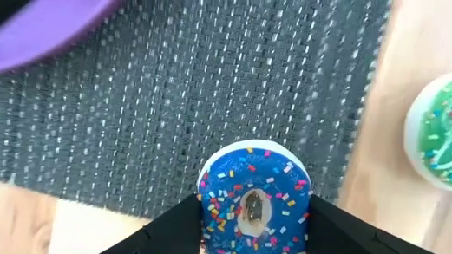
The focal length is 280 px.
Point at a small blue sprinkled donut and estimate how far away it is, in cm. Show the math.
Location: (253, 183)
Edges: (203, 216), (308, 204)
Size in pixels = sqrt((308 - 203)^2 + (216 - 204)^2) = 106 px
Physical size ≈ 3.6 cm
Distance from the camera = focal length * physical size / size in pixels = 280 * 3.6 / 106 = 9.5 cm
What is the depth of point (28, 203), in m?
0.145
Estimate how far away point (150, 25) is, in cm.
12.7
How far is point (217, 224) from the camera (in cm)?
9.6
